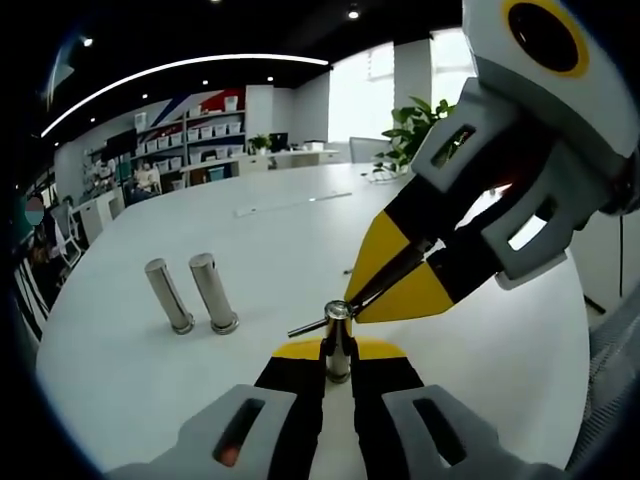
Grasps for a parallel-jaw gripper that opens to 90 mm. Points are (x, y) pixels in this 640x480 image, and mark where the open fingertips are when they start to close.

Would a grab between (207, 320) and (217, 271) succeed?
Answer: Yes

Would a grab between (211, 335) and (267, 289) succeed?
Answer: No

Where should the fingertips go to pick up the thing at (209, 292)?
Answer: [[196, 289], [228, 298]]

